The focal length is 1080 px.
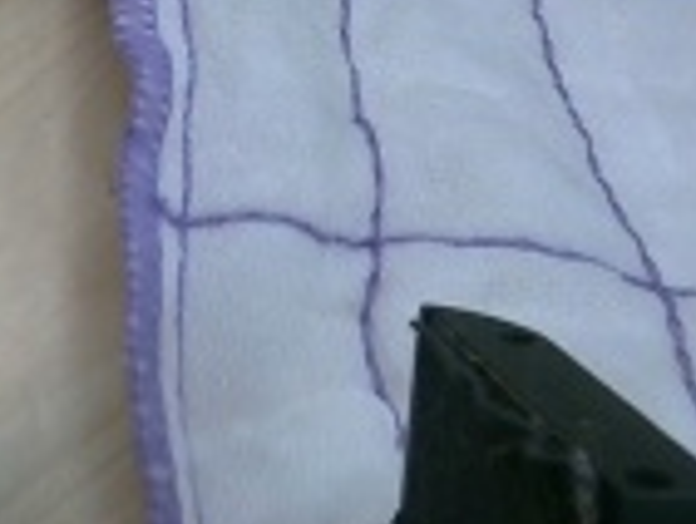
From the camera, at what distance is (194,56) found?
17.1cm

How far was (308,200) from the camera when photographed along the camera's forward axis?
0.170m

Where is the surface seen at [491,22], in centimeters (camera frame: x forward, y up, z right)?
(21.1, 4.4, 2.5)

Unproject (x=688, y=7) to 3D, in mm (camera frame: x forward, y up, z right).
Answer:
(239, 51, 66)

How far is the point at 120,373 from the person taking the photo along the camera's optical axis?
0.141 m

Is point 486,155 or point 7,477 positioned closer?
point 7,477

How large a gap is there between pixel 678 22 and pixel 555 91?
41 mm

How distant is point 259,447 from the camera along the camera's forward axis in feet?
0.476

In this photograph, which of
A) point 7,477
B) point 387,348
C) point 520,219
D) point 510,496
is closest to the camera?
point 510,496

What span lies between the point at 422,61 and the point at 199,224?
0.061 meters

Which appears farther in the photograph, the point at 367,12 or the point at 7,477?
the point at 367,12

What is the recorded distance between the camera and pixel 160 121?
160 mm

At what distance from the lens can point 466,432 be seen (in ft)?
0.306

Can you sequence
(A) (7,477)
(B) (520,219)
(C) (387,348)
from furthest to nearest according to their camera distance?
(B) (520,219) > (C) (387,348) > (A) (7,477)

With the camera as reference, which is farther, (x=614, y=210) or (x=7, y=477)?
(x=614, y=210)

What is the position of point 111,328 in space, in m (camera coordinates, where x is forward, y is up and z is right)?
(0.144, -0.009, -0.032)

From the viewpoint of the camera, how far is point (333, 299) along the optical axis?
163 mm

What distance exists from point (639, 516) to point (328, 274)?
0.094 metres

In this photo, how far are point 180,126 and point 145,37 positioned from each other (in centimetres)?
1.7

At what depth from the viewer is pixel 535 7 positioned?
0.718ft

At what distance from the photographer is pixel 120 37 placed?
0.167 meters

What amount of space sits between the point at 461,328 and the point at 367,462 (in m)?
0.054
